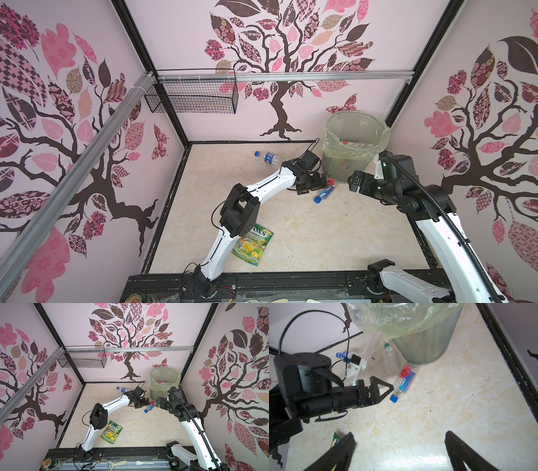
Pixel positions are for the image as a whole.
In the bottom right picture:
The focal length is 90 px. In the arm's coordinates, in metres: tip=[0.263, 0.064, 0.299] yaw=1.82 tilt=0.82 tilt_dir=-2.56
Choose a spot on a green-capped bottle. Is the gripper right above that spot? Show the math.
Green-capped bottle: pixel (390, 361)
Spot straight below the gripper: (423, 419)
Gap right in the picture ≈ -0.115 m
Gap up in the picture ≈ 0.219 m
Picture right, in the arm's axes = (cos(yaw), sin(yaw)) = (cos(1.82), sin(1.82)) = (-0.247, 0.969)
Picture up, in the arm's axes = (-sin(yaw), cos(yaw)) = (-0.969, -0.247)
Move = gap right × picture right + gap up × picture up = -0.115 × (-0.247, 0.969) + 0.219 × (-0.969, -0.247) = (-0.184, -0.166) m
New position = tip + move = (0.263, 0.064) + (-0.184, -0.166) = (0.079, -0.102) m
Distance to move = √((-0.184)² + (-0.166)²) = 0.248 m
Lined up (within 0.02 m)? 0.248 ≥ 0.02, so no
